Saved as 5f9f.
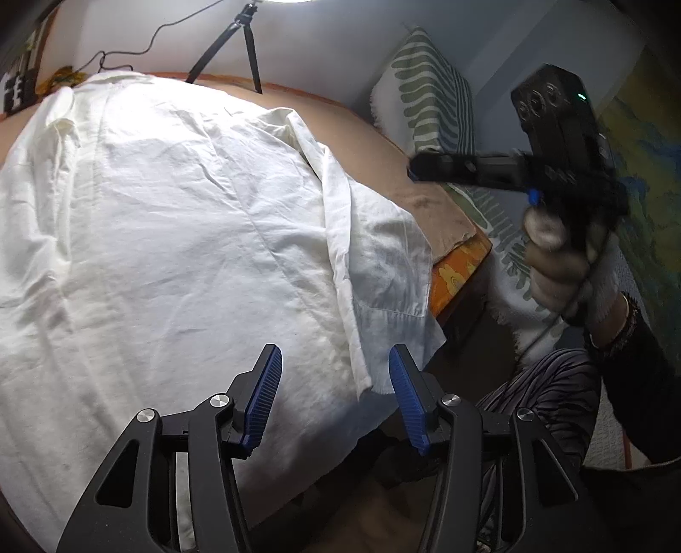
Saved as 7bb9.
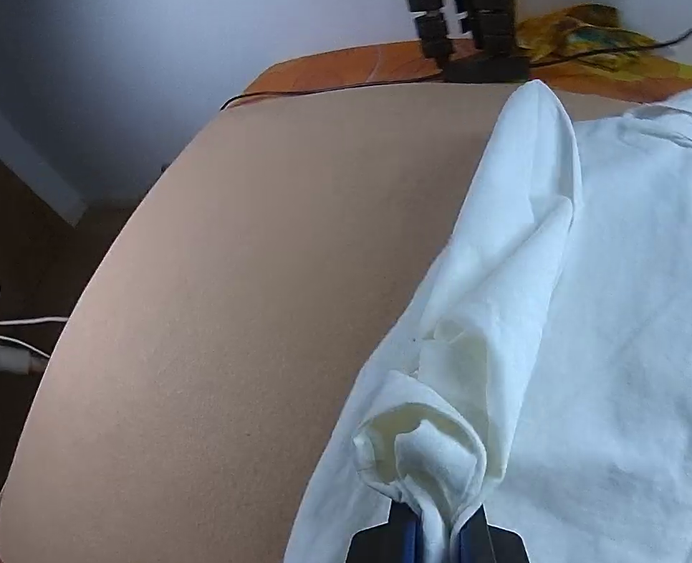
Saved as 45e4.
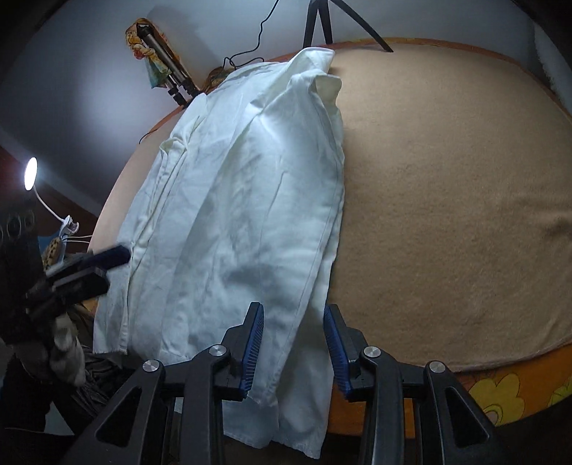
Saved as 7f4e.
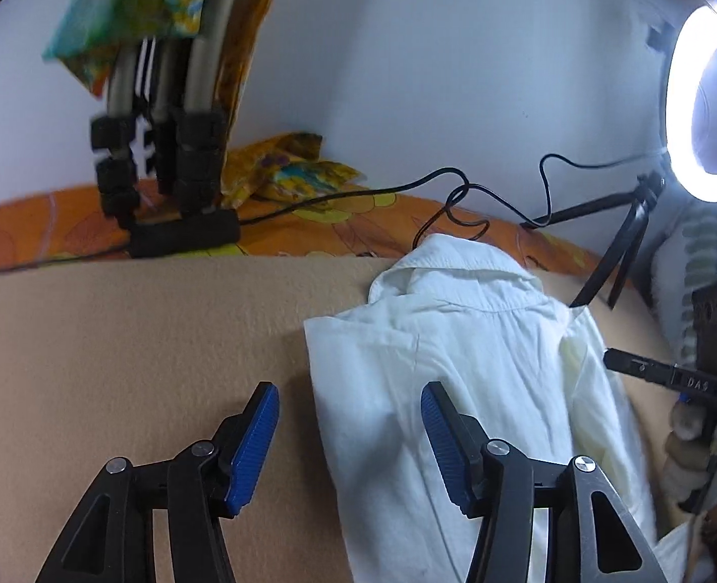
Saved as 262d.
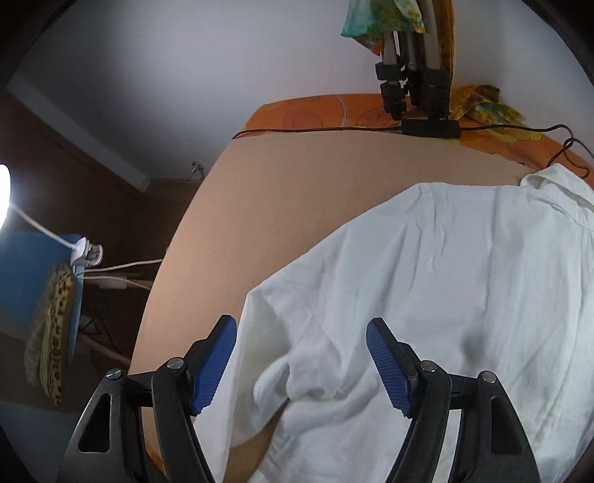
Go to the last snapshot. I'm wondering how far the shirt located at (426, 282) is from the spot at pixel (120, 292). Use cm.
My estimate is 97.8 cm.

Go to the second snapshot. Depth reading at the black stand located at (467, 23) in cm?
30.7 cm.

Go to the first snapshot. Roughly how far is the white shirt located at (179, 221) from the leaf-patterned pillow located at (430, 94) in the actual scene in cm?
That's roughly 77.9 cm.

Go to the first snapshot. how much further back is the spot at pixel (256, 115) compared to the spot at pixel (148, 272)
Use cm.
15.2 cm farther.

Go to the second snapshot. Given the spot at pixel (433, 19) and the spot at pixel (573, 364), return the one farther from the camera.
The spot at pixel (433, 19), it's more distant.

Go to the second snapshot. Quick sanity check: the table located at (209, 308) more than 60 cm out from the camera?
no

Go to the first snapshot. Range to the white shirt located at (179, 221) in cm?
It's roughly 14.2 cm from the lens.

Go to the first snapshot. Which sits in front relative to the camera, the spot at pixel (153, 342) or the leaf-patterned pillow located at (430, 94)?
The spot at pixel (153, 342), it seems.

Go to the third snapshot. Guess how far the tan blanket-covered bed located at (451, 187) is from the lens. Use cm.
Around 14.4 cm.

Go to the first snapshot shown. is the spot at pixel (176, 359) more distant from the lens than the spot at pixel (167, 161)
no

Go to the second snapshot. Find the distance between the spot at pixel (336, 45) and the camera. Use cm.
Somewhere near 45.2 cm.

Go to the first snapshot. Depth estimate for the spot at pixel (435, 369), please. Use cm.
Depth: 69.2 cm.

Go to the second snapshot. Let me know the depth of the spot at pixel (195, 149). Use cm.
The camera is 44.8 cm from the spot at pixel (195, 149).

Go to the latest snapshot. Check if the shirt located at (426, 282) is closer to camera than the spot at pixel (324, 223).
yes

